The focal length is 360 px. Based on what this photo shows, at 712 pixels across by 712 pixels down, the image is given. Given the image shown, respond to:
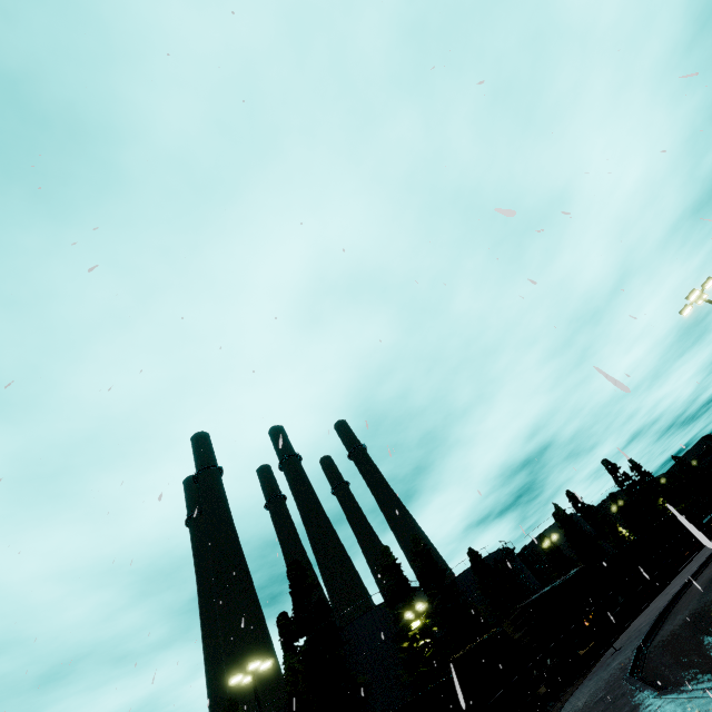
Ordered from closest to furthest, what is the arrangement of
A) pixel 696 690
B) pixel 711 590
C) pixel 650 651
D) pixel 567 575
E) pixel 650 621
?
pixel 696 690, pixel 650 651, pixel 711 590, pixel 650 621, pixel 567 575

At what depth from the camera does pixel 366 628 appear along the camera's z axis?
3734cm

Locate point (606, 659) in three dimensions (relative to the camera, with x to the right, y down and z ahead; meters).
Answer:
(16.35, 19.76, 23.20)

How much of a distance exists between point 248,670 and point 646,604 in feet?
119

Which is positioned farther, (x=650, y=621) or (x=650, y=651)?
(x=650, y=621)

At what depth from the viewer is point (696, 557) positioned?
1458 inches

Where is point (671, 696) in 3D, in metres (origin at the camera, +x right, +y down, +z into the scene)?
(8.70, 9.41, 9.82)

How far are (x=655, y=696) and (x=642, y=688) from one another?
7.79 feet

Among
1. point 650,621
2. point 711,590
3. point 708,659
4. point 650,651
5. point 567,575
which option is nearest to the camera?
point 708,659

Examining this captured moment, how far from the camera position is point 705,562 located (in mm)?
29891

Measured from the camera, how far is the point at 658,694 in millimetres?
10734

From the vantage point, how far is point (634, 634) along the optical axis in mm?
23531

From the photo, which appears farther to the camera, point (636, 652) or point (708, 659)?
point (636, 652)

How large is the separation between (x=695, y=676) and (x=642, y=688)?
227 centimetres

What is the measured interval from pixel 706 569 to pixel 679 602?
678cm

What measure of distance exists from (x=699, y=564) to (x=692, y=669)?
2731 centimetres

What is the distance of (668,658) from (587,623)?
11.4 meters

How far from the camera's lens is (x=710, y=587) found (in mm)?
20953

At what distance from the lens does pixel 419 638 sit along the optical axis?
3231 cm

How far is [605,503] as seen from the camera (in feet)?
246

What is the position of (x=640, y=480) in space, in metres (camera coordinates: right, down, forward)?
(63.83, 27.85, 79.94)

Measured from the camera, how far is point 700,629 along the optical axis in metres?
15.2
